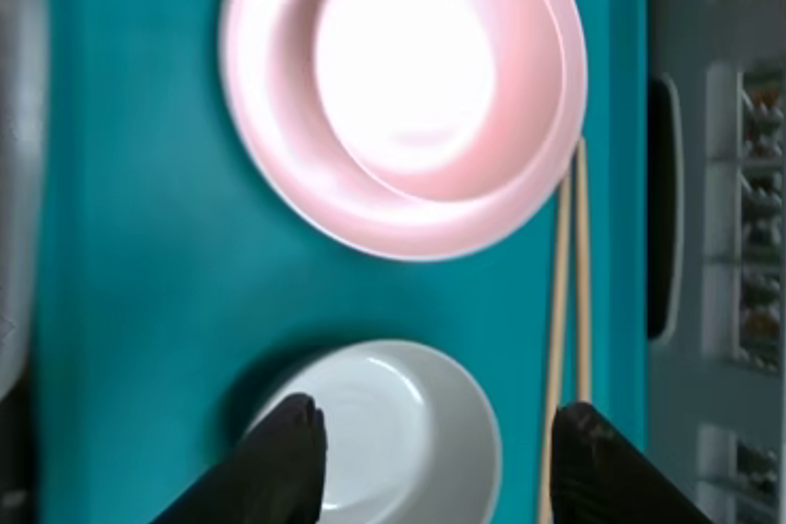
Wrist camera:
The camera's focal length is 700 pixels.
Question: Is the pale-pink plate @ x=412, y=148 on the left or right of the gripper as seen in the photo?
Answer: In this image, the pale-pink plate sits on the gripper's left.

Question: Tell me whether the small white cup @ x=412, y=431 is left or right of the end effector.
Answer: From the hand's current position, the small white cup @ x=412, y=431 is to the left.

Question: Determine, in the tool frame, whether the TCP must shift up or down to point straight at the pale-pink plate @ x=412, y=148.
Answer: In the gripper's frame, pointing straight at the pale-pink plate @ x=412, y=148 requires the gripper to move down.

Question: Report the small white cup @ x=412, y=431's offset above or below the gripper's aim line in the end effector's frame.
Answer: Aligning the fingers with the small white cup @ x=412, y=431, as seen in the wrist camera, takes a vertical move of 18.5 cm down.

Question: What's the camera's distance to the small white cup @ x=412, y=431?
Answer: The distance from the camera to the small white cup @ x=412, y=431 comes out to 33.9 cm.

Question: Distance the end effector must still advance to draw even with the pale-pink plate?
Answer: The approach-axis offset between the TCP and the pale-pink plate is 23.9 cm.

